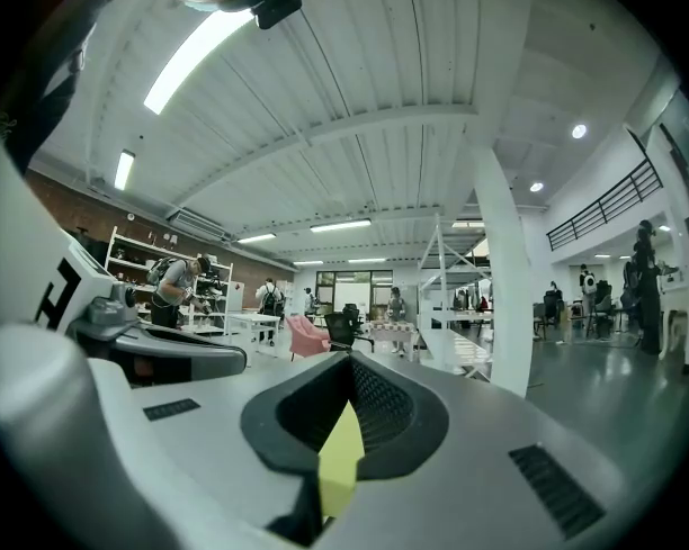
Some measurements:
Q1. Determine whether the surface at 484,137 or the surface at 358,217 is closer to the camera.
A1. the surface at 484,137

Q2. how much deeper in the frame is the surface at 298,243 than the surface at 359,110
I need it in cm. Roughly is fine. Don't use digits.
A2. three hundred eighty-two centimetres

Q3. Taking the surface at 495,227 as the closer one, how much farther is the surface at 279,206 in cm? Roughly is fine. Don't use digits.
A3. two hundred two centimetres

Q4. what is distance of the surface at 509,273 to the camera
I need it in cm. Roughly is fine. Don't use digits.
A4. ninety-six centimetres

